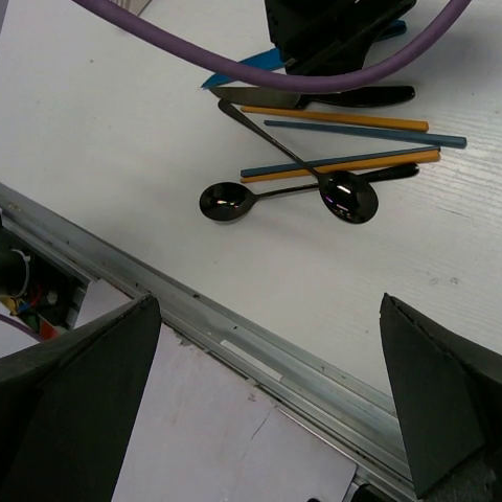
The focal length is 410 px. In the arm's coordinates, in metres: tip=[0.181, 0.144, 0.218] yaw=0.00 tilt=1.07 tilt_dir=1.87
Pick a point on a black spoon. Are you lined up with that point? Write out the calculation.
Black spoon: at (347, 196)
Going straight down, the gripper lands at: (400, 301)
Gap right in the picture ≈ -0.041 m
Gap up in the picture ≈ 0.089 m
Picture right, in the arm's axes = (cos(yaw), sin(yaw)) = (cos(0.00), sin(0.00)) = (1.000, 0.000)
Picture up, in the arm's axes = (-sin(yaw), cos(yaw)) = (0.000, 1.000)
Move = gap right × picture right + gap up × picture up = -0.041 × (1.000, 0.000) + 0.089 × (0.000, 1.000) = (-0.041, 0.089) m
Goal = tip + move = (0.181, 0.144) + (-0.041, 0.089) = (0.140, 0.233) m
Length of the move = √((-0.041)² + 0.089²) = 0.098 m
Lined up (within 0.02 m)? 0.098 ≥ 0.02, so no
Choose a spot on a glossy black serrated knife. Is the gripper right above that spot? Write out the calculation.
Glossy black serrated knife: at (389, 94)
Going straight down, the gripper lands at: (400, 301)
Gap right in the picture ≈ -0.004 m
Gap up in the picture ≈ 0.172 m
Picture right, in the arm's axes = (cos(yaw), sin(yaw)) = (cos(0.00), sin(0.00)) = (1.000, 0.000)
Picture up, in the arm's axes = (-sin(yaw), cos(yaw)) = (0.000, 1.000)
Move = gap right × picture right + gap up × picture up = -0.004 × (1.000, 0.000) + 0.172 × (0.000, 1.000) = (-0.004, 0.172) m
Goal = tip + move = (0.181, 0.144) + (-0.004, 0.172) = (0.177, 0.316) m
Length of the move = √((-0.004)² + 0.172²) = 0.172 m
Lined up (within 0.02 m)? 0.172 ≥ 0.02, so no
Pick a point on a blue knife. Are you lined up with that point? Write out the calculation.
Blue knife: at (269, 62)
Going straight down, the gripper lands at: (400, 301)
Gap right in the picture ≈ -0.121 m
Gap up in the picture ≈ 0.232 m
Picture right, in the arm's axes = (cos(yaw), sin(yaw)) = (cos(0.00), sin(0.00)) = (1.000, 0.000)
Picture up, in the arm's axes = (-sin(yaw), cos(yaw)) = (0.000, 1.000)
Move = gap right × picture right + gap up × picture up = -0.121 × (1.000, 0.000) + 0.232 × (0.000, 1.000) = (-0.121, 0.232) m
Goal = tip + move = (0.181, 0.144) + (-0.121, 0.232) = (0.060, 0.376) m
Length of the move = √((-0.121)² + 0.232²) = 0.262 m
Lined up (within 0.02 m)? 0.262 ≥ 0.02, so no
